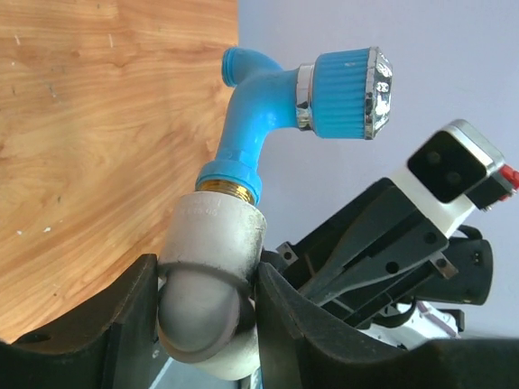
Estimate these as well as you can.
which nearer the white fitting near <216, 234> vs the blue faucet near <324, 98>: white fitting
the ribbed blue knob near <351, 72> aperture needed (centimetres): 3
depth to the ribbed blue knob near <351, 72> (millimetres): 155
